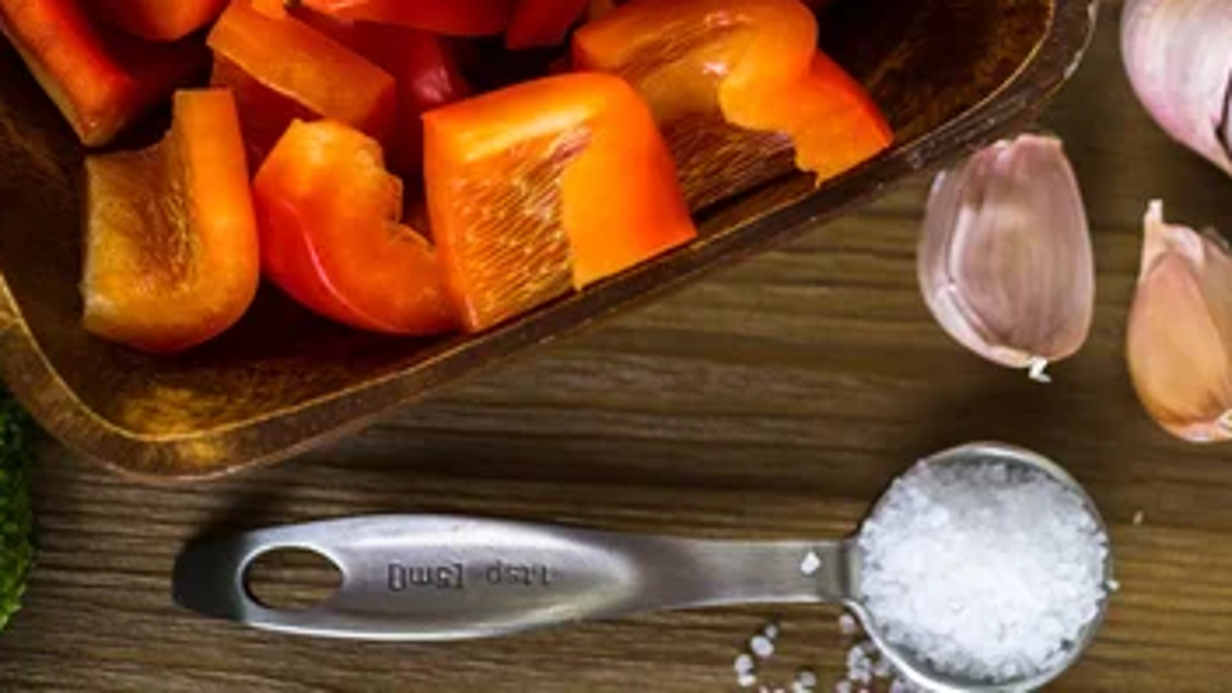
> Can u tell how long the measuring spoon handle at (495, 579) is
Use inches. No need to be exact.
3 in
